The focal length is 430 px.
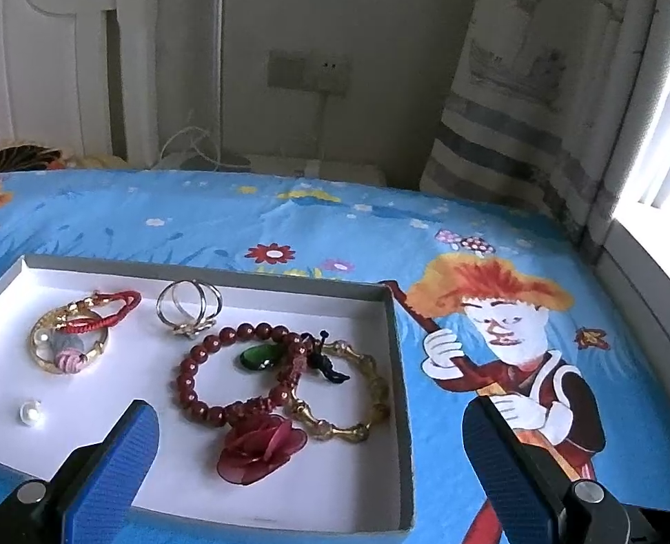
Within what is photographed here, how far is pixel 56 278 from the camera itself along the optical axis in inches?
11.25

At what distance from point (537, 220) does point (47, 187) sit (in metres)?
0.617

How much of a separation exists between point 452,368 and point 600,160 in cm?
31.6

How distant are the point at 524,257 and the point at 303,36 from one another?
2.252ft

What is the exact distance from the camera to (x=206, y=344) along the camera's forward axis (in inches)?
10.24

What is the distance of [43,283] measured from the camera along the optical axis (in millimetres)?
286

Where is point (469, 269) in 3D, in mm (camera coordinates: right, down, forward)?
(127, -3, 386)

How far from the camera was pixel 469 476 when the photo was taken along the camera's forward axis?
21.3cm

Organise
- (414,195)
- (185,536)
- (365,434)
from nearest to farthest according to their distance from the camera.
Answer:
1. (185,536)
2. (365,434)
3. (414,195)

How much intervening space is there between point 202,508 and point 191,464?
0.088 ft

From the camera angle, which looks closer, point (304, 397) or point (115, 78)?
point (304, 397)

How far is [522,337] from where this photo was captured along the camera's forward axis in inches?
12.44

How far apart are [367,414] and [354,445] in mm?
22

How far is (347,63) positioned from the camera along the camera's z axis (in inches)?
33.52

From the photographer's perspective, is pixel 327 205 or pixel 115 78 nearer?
pixel 327 205

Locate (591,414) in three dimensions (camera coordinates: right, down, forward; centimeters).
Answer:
(18.7, 9.9, 25.5)

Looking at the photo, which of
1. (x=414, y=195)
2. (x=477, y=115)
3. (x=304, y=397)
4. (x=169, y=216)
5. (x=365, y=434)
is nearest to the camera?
(x=365, y=434)

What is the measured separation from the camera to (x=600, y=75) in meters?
0.409

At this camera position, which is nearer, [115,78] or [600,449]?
[600,449]

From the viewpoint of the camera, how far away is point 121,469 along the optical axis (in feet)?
0.263

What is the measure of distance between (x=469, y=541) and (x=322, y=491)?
83 mm

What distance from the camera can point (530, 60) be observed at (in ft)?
1.759

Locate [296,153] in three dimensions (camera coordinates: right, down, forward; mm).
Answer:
(-87, -278, 967)
